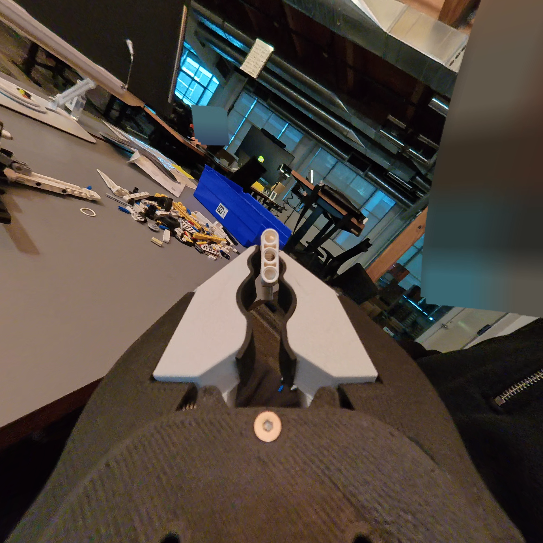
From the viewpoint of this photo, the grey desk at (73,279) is 21 cm away.
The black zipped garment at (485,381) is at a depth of 22 cm.
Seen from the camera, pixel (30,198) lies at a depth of 25 cm.
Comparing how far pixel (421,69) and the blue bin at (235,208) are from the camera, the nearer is the blue bin at (235,208).
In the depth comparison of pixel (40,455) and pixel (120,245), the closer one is pixel (40,455).
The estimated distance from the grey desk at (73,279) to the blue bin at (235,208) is 49 cm.
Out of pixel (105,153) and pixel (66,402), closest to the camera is pixel (66,402).
